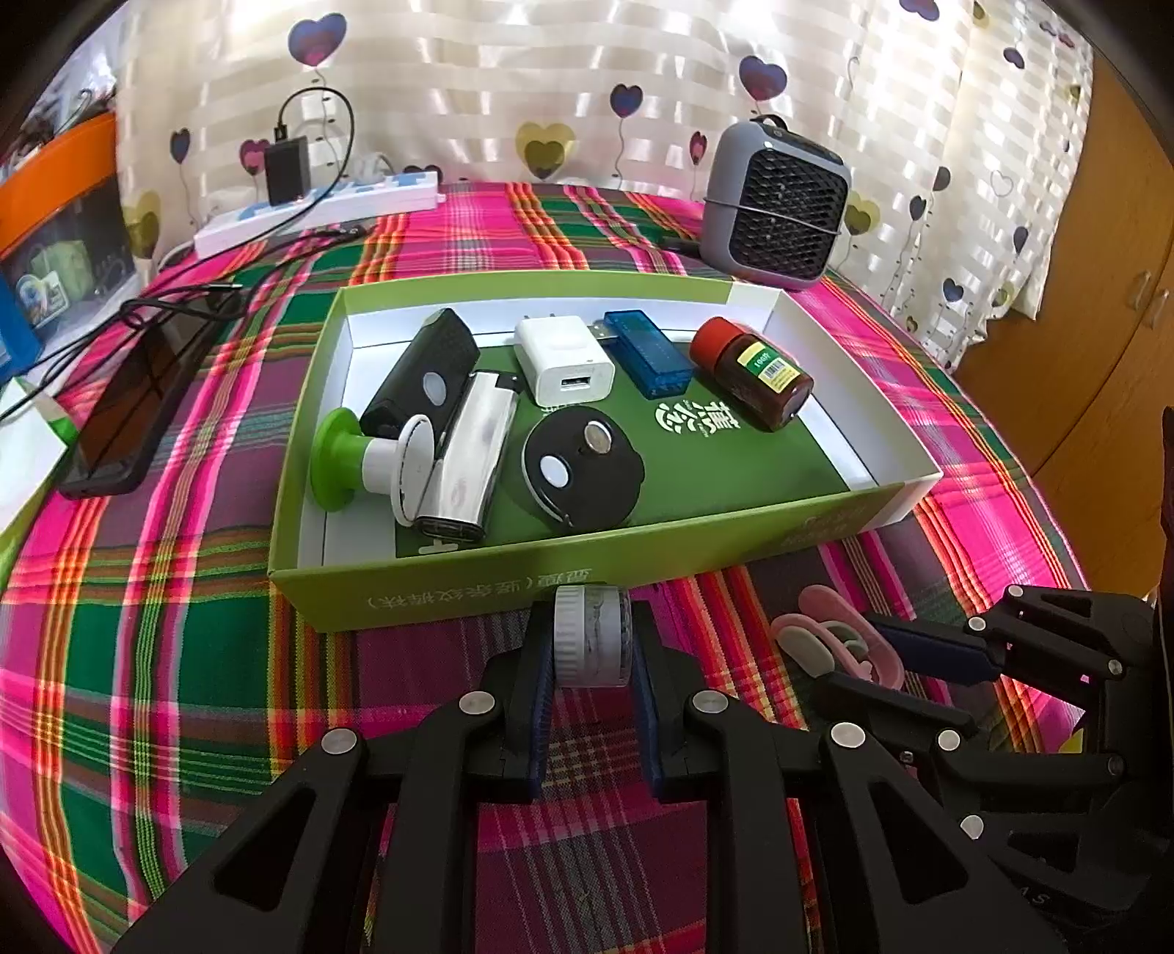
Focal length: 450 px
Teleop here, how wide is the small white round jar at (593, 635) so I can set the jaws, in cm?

1.9 centimeters.

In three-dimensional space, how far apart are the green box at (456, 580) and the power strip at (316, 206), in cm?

40.0 centimeters.

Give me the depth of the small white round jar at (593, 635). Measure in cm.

10.3 centimeters.

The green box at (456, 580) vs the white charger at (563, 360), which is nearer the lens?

The green box.

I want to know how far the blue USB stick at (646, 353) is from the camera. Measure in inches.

7.5 inches.

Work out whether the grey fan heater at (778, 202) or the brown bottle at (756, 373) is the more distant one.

The grey fan heater.

